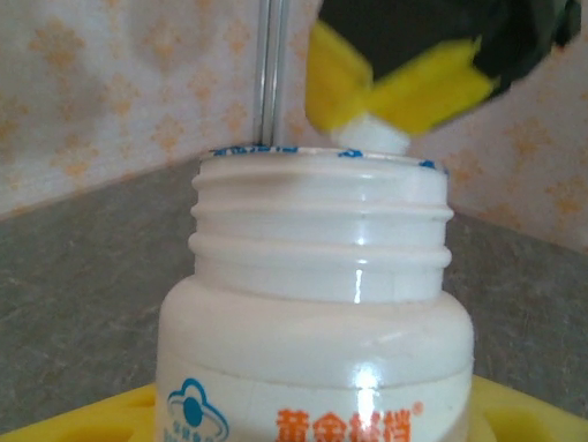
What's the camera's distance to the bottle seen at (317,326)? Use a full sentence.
The camera sees the bottle seen at (317,326) at a depth of 2.1 in.

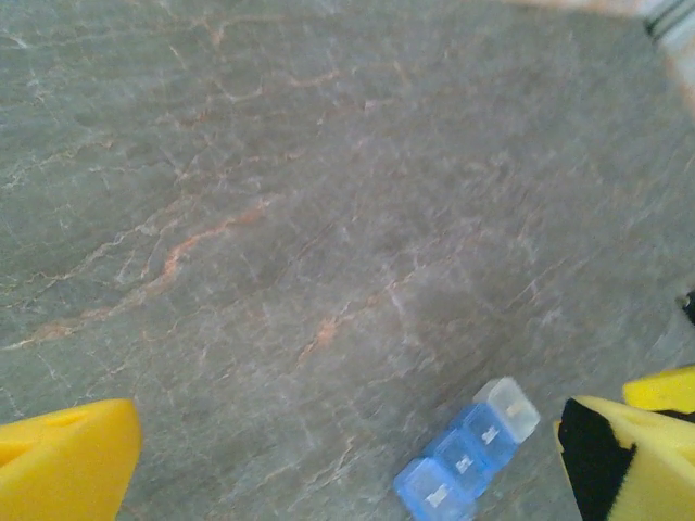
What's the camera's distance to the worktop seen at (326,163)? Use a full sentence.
The camera sees the worktop seen at (326,163) at a depth of 13.6 in.

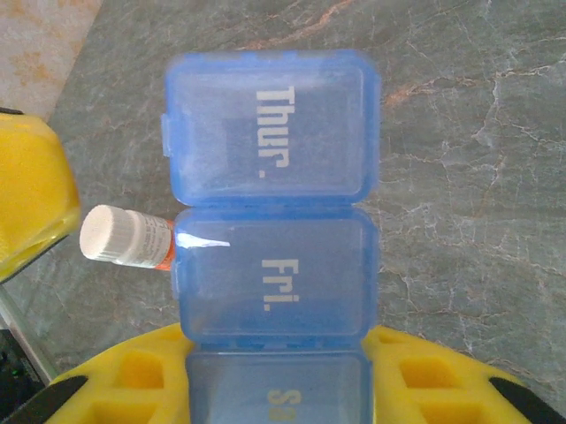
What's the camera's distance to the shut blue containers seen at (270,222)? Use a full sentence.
The camera sees the shut blue containers seen at (270,222) at a depth of 2.6 in.

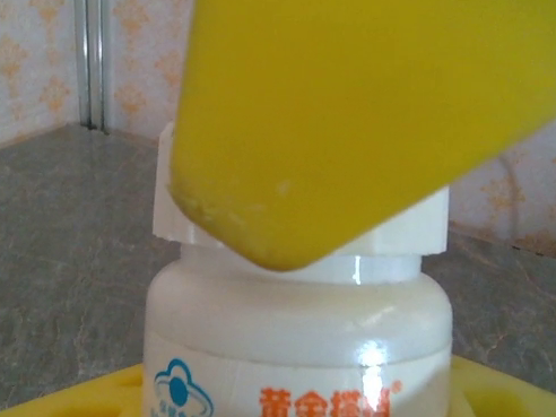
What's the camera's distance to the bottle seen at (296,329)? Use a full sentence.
The camera sees the bottle seen at (296,329) at a depth of 2.1 in.

